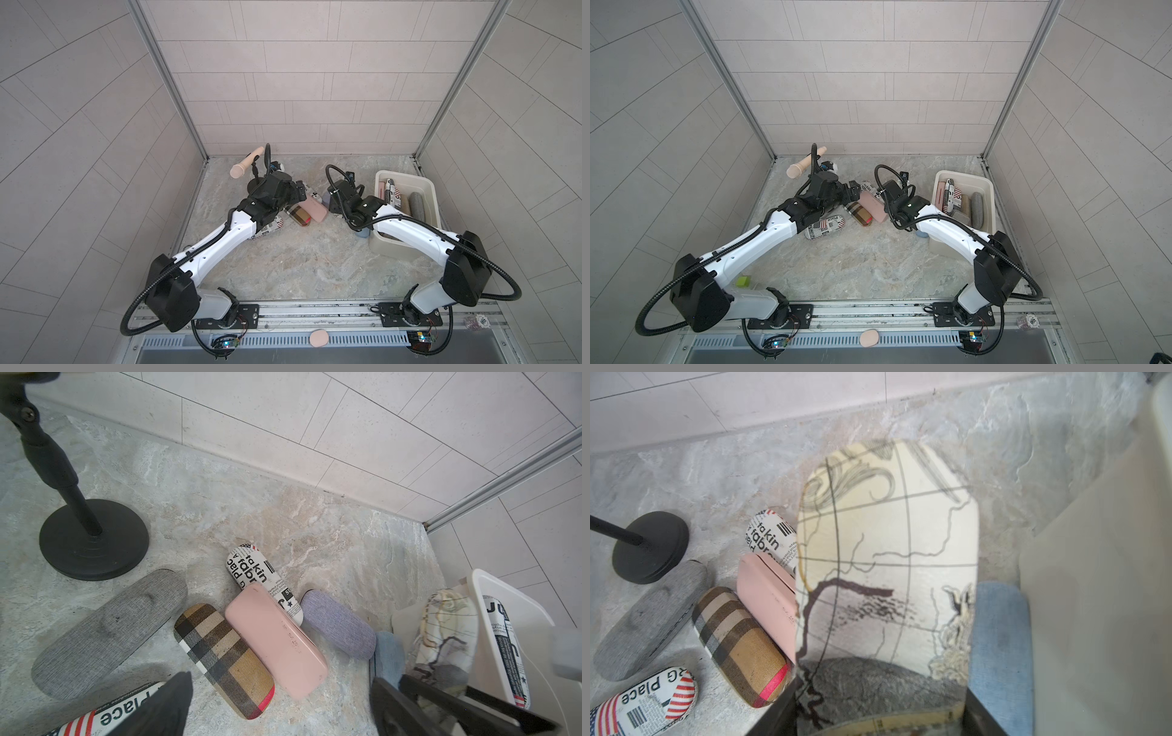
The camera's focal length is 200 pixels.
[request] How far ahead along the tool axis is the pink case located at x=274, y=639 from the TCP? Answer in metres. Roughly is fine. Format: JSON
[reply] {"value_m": 0.14}
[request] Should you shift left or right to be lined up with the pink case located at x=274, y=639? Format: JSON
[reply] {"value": "left"}
